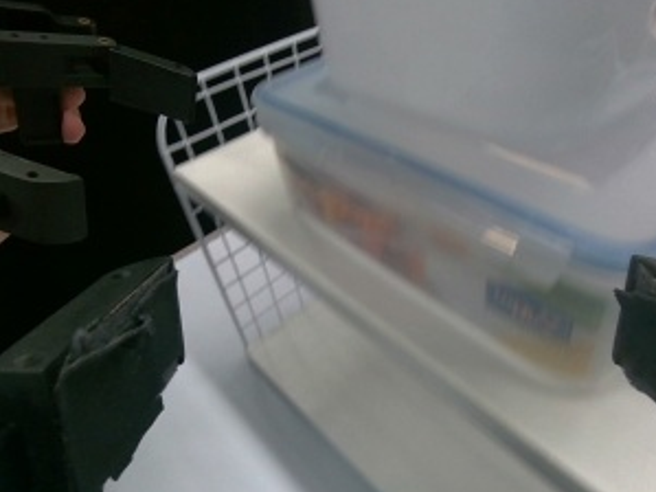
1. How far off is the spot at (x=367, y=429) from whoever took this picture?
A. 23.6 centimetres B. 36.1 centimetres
B. 36.1 centimetres
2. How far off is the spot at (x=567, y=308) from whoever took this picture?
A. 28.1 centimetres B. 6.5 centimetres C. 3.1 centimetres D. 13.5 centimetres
D. 13.5 centimetres
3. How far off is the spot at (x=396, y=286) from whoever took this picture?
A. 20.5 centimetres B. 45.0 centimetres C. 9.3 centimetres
A. 20.5 centimetres
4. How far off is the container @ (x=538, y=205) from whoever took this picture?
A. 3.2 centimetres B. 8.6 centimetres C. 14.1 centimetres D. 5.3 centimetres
C. 14.1 centimetres
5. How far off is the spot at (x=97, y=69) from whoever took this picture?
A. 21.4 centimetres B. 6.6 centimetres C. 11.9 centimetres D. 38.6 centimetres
A. 21.4 centimetres
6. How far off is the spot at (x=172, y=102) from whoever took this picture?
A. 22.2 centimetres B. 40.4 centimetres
A. 22.2 centimetres
